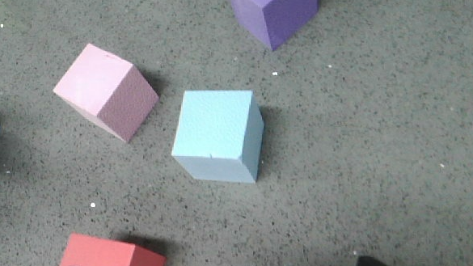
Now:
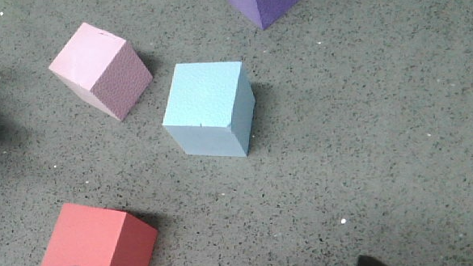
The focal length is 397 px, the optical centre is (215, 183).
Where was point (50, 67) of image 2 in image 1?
[55, 90]
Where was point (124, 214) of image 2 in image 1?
[133, 247]
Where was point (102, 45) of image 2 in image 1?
[108, 69]
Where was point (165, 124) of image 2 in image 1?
[174, 154]
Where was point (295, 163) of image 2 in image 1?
[305, 191]
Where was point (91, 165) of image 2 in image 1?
[97, 187]
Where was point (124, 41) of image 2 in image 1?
[130, 65]
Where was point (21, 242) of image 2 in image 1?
[26, 265]
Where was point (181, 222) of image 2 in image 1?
[189, 249]
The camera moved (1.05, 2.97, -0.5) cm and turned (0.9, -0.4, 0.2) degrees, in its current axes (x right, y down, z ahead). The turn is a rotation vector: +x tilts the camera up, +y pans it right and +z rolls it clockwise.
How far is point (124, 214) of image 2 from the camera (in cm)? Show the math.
Match in image 1: (133, 247)
Lens distortion: small
Corrected for the turn = (133, 247) rotated by (-0.9, 0.4, -0.2) degrees = (136, 254)
Disparity in y = 254 - 214 = 40 px
Pixels from centre = 254 - 183 = 71 px
Depth = (focal length × move down - pixels from centre × move ahead) / disparity = (397 × 2.97 - 71 × (-0.5)) / 40 = (1179.09 - (-35.5)) / 40 = 1214.59 / 40 = 30.4 cm
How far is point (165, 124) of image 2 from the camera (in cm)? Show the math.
Match in image 1: (174, 154)
Lens distortion: small
Corrected for the turn = (174, 154) rotated by (-0.9, 0.4, -0.2) degrees = (177, 160)
Disparity in y = 160 - 124 = 36 px
Pixels from centre = 160 - 183 = -23 px
Depth = (focal length × move down - pixels from centre × move ahead) / disparity = (397 × 2.97 - (-23) × (-0.5)) / 36 = (1179.09 - 11.5) / 36 = 1167.59 / 36 = 32.4 cm
